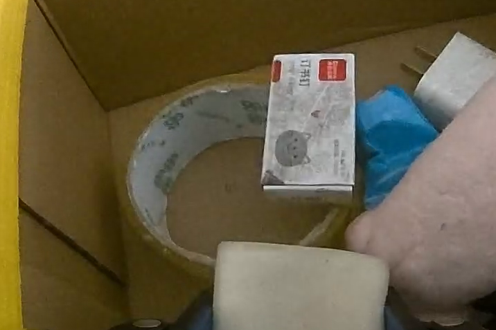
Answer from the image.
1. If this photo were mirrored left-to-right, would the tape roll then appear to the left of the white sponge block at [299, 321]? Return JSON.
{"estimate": "no"}
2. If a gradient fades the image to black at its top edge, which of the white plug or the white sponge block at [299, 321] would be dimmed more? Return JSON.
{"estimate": "the white plug"}
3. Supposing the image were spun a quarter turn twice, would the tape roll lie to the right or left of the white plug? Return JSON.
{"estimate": "right"}
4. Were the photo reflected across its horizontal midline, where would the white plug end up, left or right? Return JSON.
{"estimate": "right"}
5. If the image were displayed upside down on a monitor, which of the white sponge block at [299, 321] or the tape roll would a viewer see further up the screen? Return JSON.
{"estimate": "the white sponge block"}
